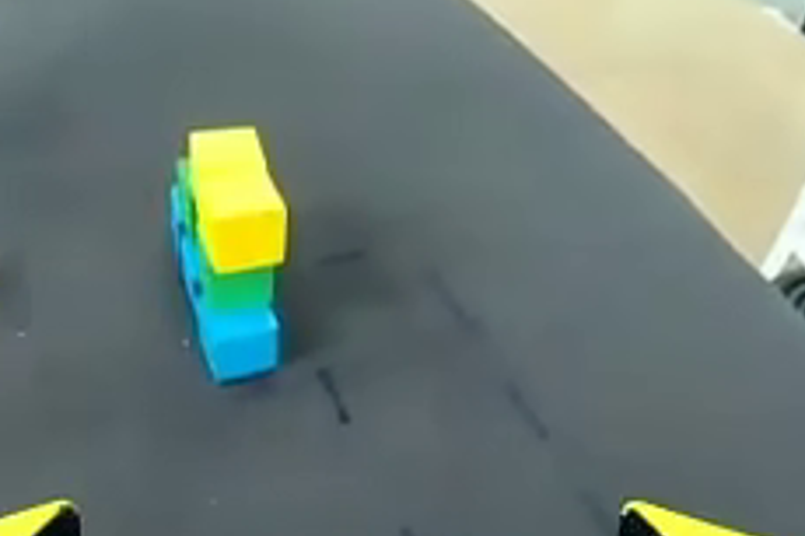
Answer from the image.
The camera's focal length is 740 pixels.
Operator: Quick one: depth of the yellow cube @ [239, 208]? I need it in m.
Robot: It's roughly 0.290 m from the lens.
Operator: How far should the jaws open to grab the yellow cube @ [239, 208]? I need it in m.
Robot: Maybe 0.035 m.
